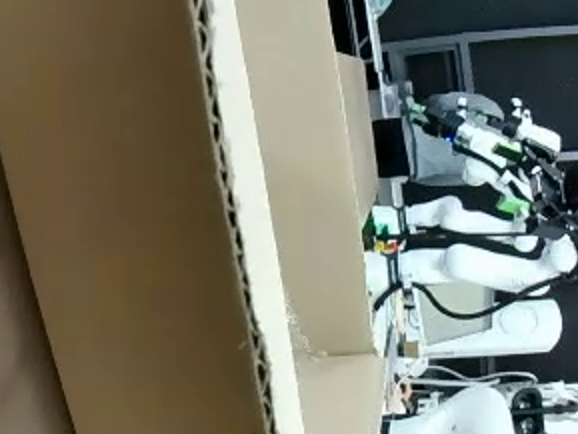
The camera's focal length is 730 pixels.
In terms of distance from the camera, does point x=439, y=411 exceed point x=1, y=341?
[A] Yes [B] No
A
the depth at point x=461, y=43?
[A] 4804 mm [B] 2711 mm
A
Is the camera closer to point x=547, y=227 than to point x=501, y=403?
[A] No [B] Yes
B
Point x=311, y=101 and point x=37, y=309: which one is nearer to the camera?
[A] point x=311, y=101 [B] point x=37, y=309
B
